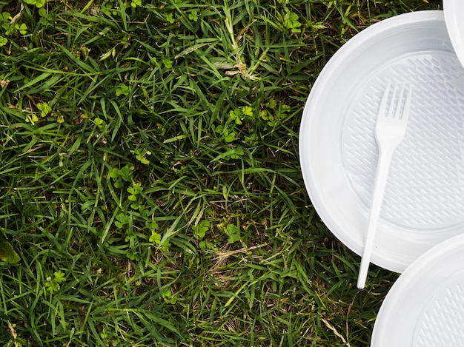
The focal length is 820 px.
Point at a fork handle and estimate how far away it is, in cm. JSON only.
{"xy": [374, 211], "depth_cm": 64.0}
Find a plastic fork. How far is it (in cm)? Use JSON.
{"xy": [386, 151], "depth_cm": 64.4}
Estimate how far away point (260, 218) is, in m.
0.70
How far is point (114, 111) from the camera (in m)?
0.69
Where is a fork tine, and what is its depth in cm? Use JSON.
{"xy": [385, 100], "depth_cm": 64.7}
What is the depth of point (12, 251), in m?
0.69
